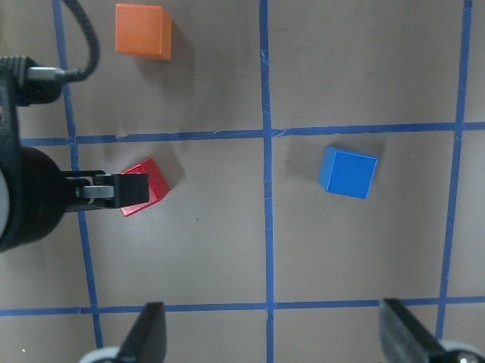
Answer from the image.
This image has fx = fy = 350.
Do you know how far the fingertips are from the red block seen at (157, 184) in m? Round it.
The red block seen at (157, 184) lies roughly 0.29 meters from the fingertips.

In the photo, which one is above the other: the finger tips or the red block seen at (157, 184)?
The red block seen at (157, 184) appears above the finger tips in the photo.

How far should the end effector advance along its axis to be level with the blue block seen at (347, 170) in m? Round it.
In the gripper's forward direction, the gap from the tips to the blue block seen at (347, 170) measures 0.24 meters.

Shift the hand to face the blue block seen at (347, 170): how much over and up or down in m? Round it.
To line the gripper up with the blue block seen at (347, 170), it should move 0.10 meters to the right and 0.04 meters up.

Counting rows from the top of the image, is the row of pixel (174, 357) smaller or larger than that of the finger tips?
The row number is larger for pixel (174, 357).

